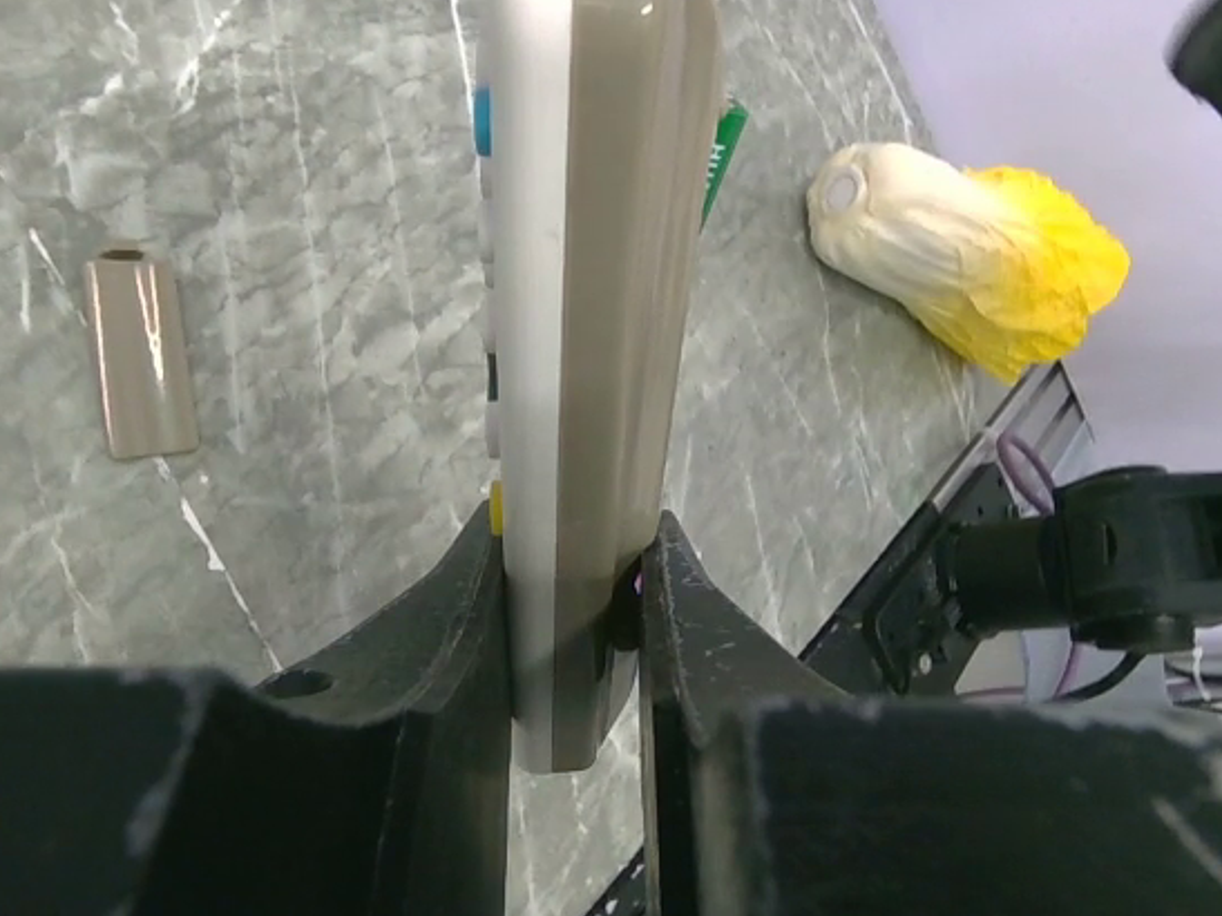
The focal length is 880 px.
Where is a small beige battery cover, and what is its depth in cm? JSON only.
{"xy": [132, 307], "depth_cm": 24.4}
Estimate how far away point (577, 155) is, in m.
0.071
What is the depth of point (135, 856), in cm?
3.5
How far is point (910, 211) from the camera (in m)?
0.465
